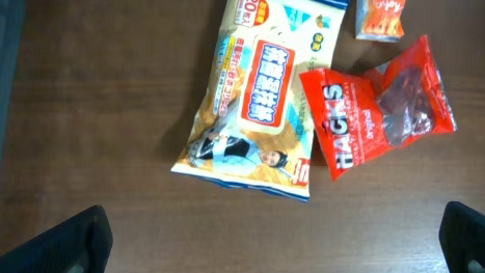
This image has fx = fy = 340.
- the red pack distance from viewpoint: 343mm
- the red pack L-R distance from jaws: Right 101mm
